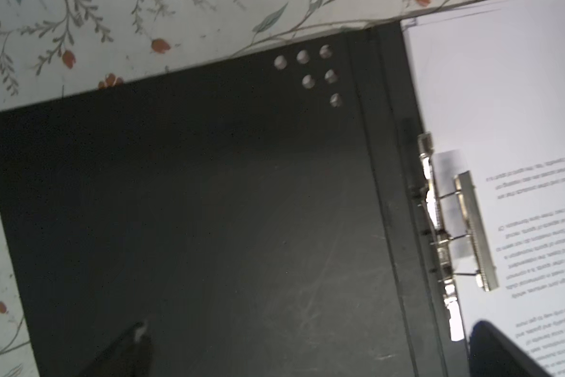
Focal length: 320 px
Query: What is the current distance between the fingertips and the open folder near [198, 217] (centimetres)?
Result: 13.3 cm.
Query: how much to nudge the hand left or right for the metal clip near [477, 231]
(in centimetres)
Result: Right 10.2 cm.
Query: fingertips to the metal clip near [477, 231], forward component along the tool axis only (centimetres)?
Result: 9.2 cm.
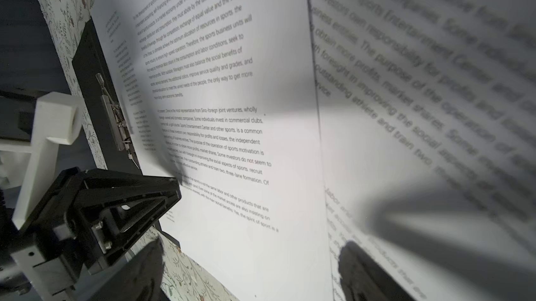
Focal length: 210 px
Query: What is the current distance between the fingertips and the metal clip near [113, 118] (centimetres)?
Result: 33.2 cm.
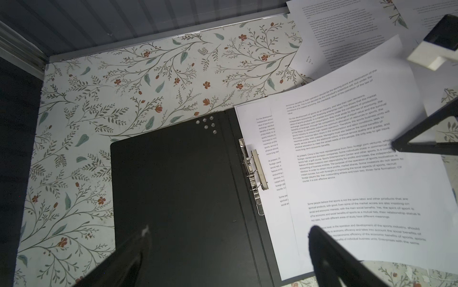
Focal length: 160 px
Query: What is the current distance between the fingertips and the clip near [257, 167] (centimetres)?
Result: 20.0 cm.
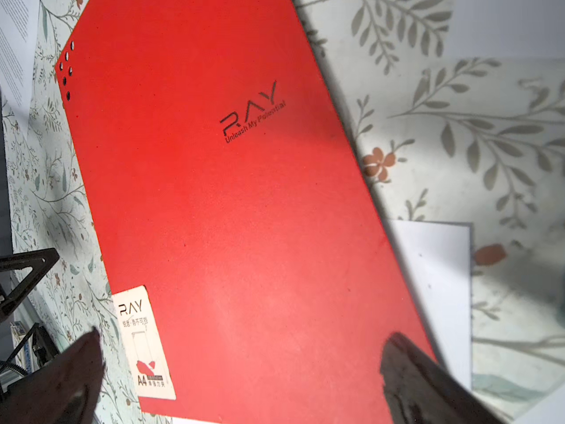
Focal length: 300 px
Query: What is the current distance between the fingertips and the red folder near [224, 197] (centimetres)?
Result: 9.6 cm.
